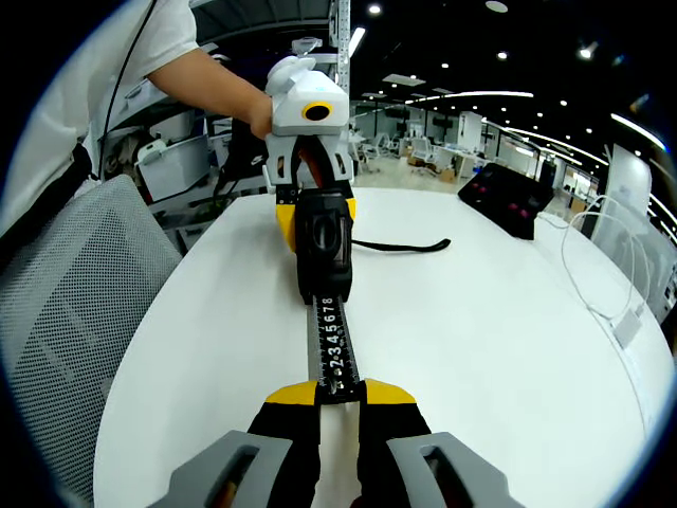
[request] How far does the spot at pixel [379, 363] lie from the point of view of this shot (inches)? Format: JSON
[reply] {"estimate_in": 5.8}
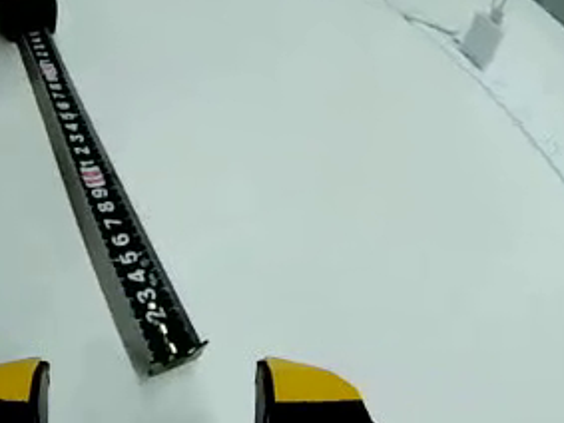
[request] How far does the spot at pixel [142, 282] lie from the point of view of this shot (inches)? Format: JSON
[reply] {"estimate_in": 6.8}
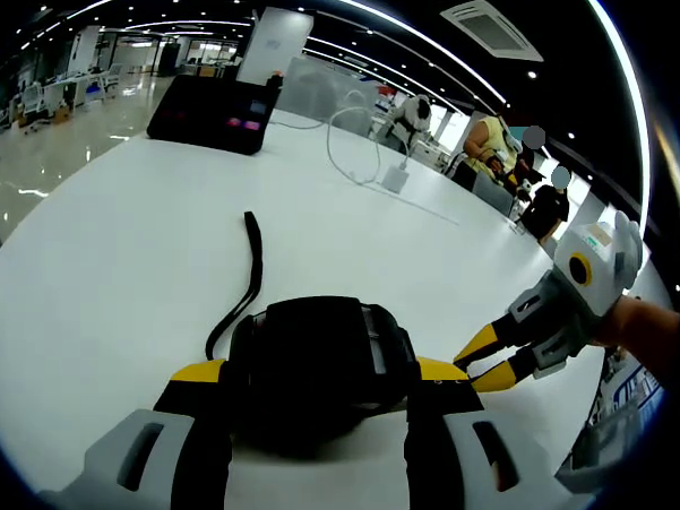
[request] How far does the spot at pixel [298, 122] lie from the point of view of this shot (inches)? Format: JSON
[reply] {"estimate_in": 29.0}
